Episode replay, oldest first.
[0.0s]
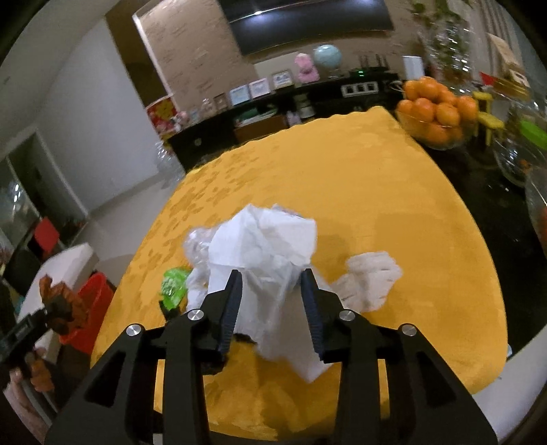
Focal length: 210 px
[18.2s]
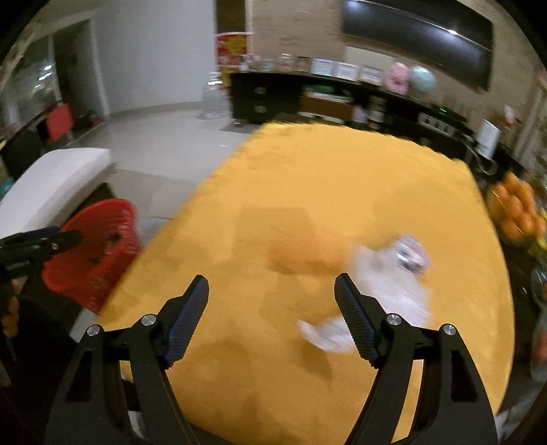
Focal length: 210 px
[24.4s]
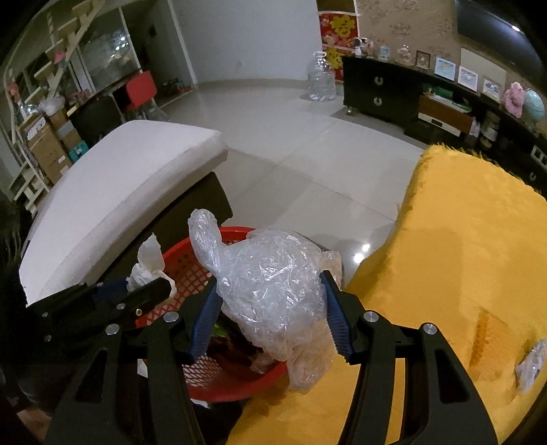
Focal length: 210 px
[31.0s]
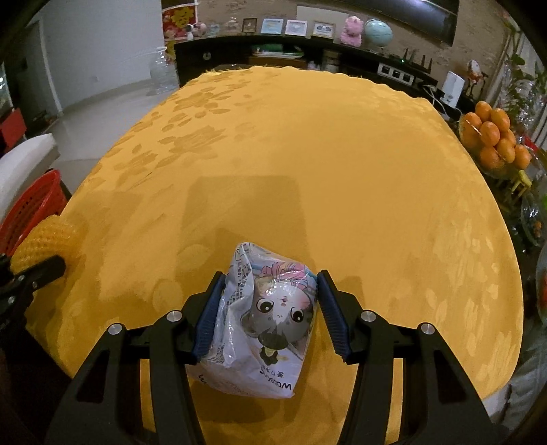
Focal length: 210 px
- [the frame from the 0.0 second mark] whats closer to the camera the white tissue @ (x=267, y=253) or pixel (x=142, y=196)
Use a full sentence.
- In the depth comparison of the white tissue @ (x=267, y=253) and pixel (x=142, y=196), the closer one is the white tissue @ (x=267, y=253).
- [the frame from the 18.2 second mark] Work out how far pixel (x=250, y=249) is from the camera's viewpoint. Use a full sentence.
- From where the picture was taken, pixel (x=250, y=249) is about 248 mm away.
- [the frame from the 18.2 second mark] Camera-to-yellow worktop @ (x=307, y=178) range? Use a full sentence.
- The yellow worktop @ (x=307, y=178) sits 349 mm from the camera.
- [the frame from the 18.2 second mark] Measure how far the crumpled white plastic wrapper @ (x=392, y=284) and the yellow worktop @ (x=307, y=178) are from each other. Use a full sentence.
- Taking depth into account, the crumpled white plastic wrapper @ (x=392, y=284) and the yellow worktop @ (x=307, y=178) are 242 mm apart.
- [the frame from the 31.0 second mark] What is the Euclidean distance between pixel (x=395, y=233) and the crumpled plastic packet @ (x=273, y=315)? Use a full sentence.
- Measured point to point, pixel (x=395, y=233) and the crumpled plastic packet @ (x=273, y=315) are 130 mm apart.
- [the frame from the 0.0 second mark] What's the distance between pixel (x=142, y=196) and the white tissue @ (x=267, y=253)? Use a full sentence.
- The white tissue @ (x=267, y=253) lies at a distance from pixel (x=142, y=196) of about 2409 mm.
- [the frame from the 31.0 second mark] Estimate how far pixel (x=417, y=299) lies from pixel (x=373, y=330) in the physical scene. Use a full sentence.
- The estimated distance from pixel (x=417, y=299) to pixel (x=373, y=330) is 95 mm.
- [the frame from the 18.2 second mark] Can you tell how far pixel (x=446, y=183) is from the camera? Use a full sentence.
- The range from the camera to pixel (x=446, y=183) is 368 mm.
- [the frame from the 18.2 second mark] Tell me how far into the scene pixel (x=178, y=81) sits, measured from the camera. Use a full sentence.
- Pixel (x=178, y=81) appears at a camera distance of 1763 mm.
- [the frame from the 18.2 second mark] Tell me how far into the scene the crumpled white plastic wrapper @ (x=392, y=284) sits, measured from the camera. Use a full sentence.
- The crumpled white plastic wrapper @ (x=392, y=284) is at a depth of 145 mm.
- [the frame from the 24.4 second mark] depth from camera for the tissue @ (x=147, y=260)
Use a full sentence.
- The tissue @ (x=147, y=260) lies at roughly 141 mm from the camera.
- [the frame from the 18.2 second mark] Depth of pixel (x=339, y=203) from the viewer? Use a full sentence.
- The image puts pixel (x=339, y=203) at a depth of 308 mm.
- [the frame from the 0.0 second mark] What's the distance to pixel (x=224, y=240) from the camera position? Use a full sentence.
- Seen from the camera, pixel (x=224, y=240) lies at a depth of 160 mm.
